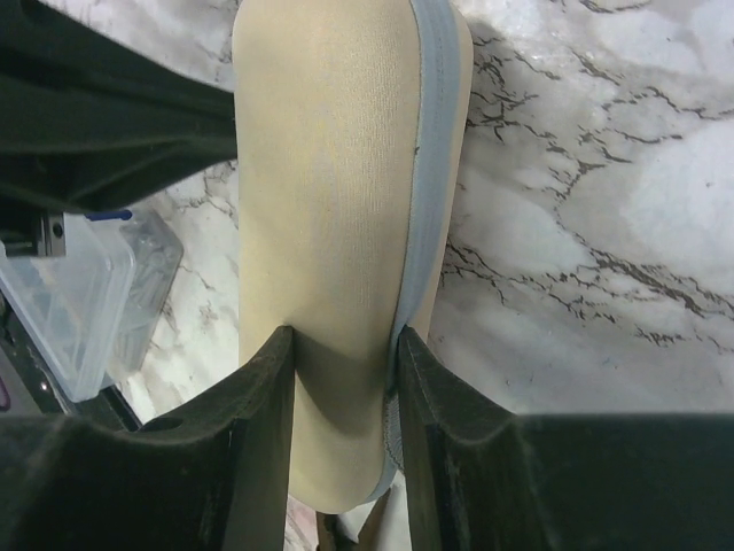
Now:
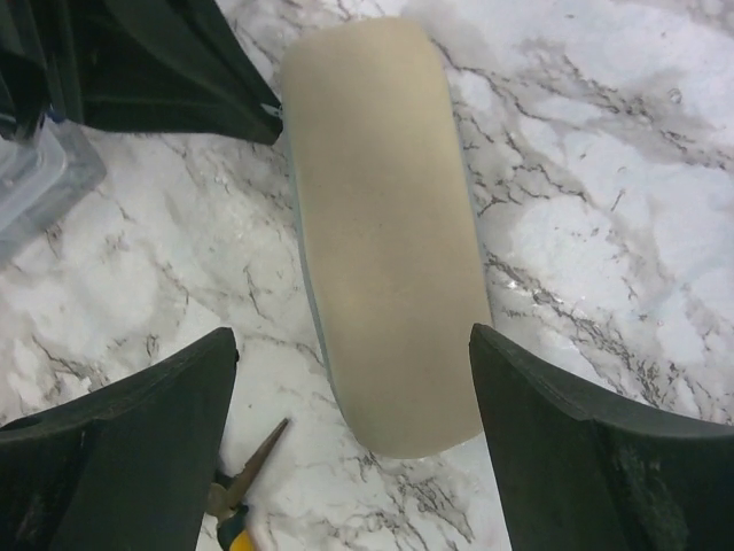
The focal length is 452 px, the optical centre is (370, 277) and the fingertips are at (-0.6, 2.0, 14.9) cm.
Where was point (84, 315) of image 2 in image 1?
[204, 382]
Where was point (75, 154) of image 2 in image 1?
[151, 241]
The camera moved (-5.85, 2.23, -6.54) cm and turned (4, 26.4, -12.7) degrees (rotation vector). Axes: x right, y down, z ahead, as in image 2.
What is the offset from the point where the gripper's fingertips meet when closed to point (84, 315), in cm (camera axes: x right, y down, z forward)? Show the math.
In image 1: (204, 382)
Lens distortion: small
With the camera's turn undone = (204, 382) rotated by (-4, -26.4, 12.7) degrees = (-150, 379)
Shift in x = -150 − 84 = -234 px
Pixels from centre = -150 − 370 = -520 px
Depth = (focal length × move right − pixels from centre × move ahead) ÷ shift = (452 × (-5.85) − (-520) × (-6.54)) ÷ (-234) = (-2644.2 − 3400.8) ÷ (-234) = -6045 ÷ (-234) = 25.8 cm
Right of the camera ≈ -16.5 cm
Down from the camera ≈ 2.1 cm
From the fingertips = (right, down, depth) − fingertips = (-16.5, 2.1, 25.8) − (-0.6, 2.0, 14.9) = (-15.9, 0.1, 10.9) cm
Between the fingers? no
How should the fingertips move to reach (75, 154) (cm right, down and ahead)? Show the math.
In image 1: (151, 241)
Lens distortion: small
With the camera's turn undone = (151, 241) rotated by (-4, -26.4, 12.7) degrees = (-187, 165)
Shift in x = -187 − 75 = -262 px
Pixels from centre = -187 − 370 = -557 px
Depth = (focal length × move right − pixels from centre × move ahead) ÷ shift = (452 × (-5.85) − (-557) × (-6.54)) ÷ (-262) = (-2644.2 − 3642.78) ÷ (-262) = -6286.98 ÷ (-262) = 24.0 cm
Right of the camera ≈ -15.9 cm
Down from the camera ≈ -6.7 cm
From the fingertips = (right, down, depth) − fingertips = (-15.9, -6.7, 24.0) − (-0.6, 2.0, 14.9) = (-15.3, -8.7, 9.1) cm
Between the fingers? no
